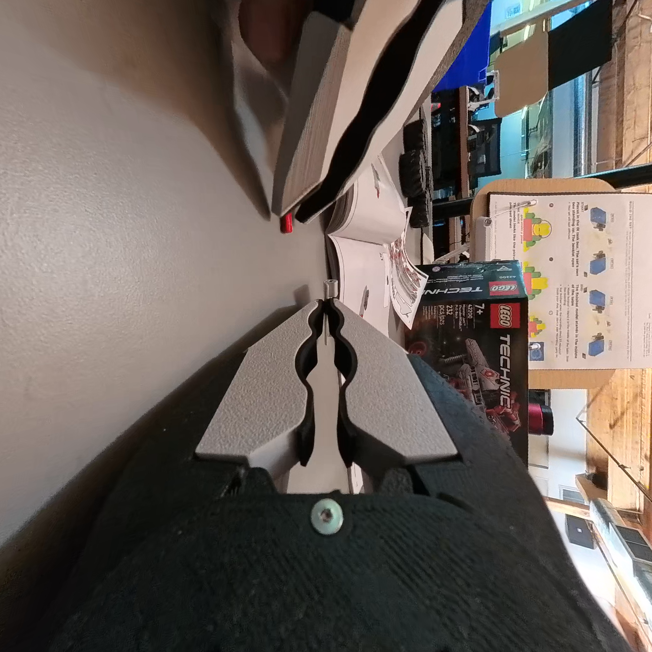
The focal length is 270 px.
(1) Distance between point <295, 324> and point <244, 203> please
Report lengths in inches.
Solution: 2.1 inches
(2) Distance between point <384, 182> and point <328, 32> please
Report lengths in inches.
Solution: 5.9 inches
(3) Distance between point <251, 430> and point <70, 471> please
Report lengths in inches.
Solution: 1.6 inches
